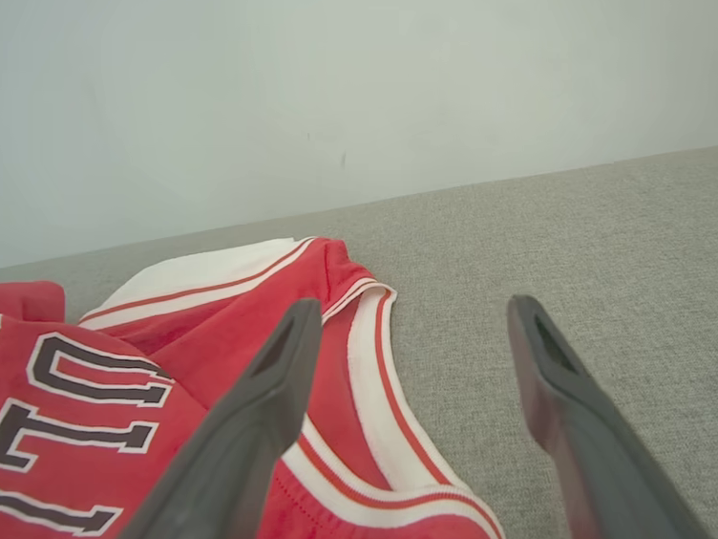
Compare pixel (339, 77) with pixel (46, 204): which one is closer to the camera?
It looks like pixel (339, 77) is nearer.
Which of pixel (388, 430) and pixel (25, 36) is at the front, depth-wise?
Pixel (388, 430) sits closer.
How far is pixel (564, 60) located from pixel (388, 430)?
Roughly 0.484 m.
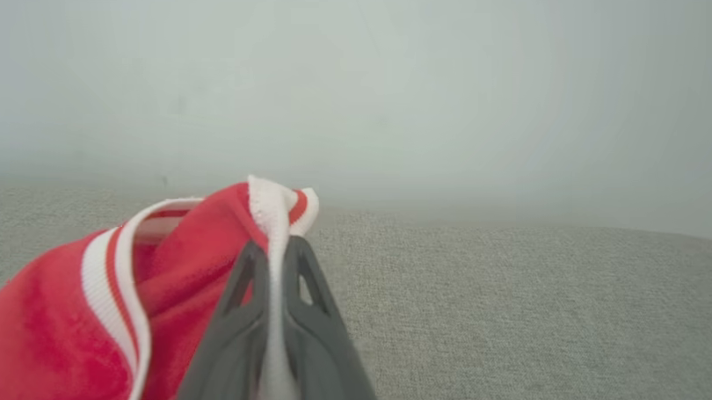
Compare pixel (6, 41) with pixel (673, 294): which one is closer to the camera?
It looks like pixel (673, 294) is nearer.
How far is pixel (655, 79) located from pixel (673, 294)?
Roughly 0.216 m.
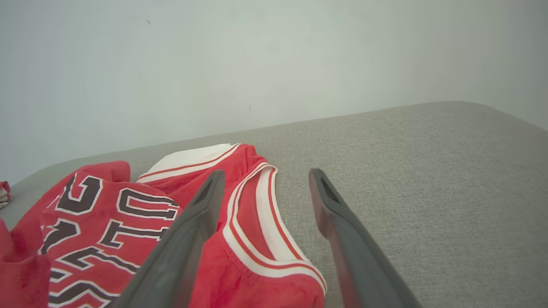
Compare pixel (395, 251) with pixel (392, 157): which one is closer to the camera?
It looks like pixel (395, 251) is nearer.
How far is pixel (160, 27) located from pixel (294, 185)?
Roughly 0.527 m.
